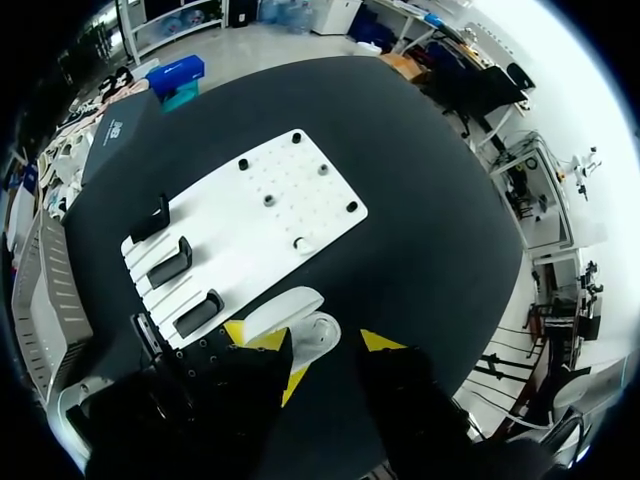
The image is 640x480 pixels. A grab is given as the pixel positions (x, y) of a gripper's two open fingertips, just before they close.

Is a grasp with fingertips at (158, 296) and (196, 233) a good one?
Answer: Yes

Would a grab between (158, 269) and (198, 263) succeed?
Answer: No

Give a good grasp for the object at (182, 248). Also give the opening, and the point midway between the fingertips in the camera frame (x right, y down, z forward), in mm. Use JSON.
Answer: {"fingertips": [[168, 250], [186, 283]], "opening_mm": 44, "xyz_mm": [-162, 17, 191]}

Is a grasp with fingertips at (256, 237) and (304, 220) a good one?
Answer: No

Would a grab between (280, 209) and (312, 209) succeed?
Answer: No

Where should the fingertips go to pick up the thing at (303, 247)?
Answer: [[289, 236], [315, 260]]

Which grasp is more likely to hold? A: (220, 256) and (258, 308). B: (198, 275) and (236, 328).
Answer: B

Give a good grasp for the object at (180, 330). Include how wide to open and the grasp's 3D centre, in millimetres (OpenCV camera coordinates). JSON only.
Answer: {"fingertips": [[192, 296], [216, 329]], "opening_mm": 44, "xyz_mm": [-128, 66, 192]}

